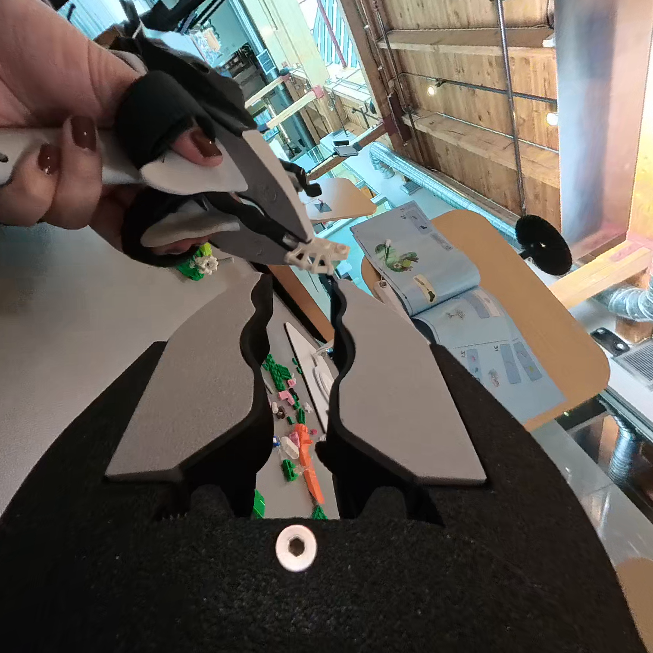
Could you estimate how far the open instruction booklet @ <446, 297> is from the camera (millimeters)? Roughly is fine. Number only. 538
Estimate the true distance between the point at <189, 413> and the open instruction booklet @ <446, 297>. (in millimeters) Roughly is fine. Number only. 513
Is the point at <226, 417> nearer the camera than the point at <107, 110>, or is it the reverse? point at <226, 417>
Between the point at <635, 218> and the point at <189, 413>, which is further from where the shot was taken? point at <635, 218>
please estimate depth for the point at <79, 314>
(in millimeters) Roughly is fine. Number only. 169
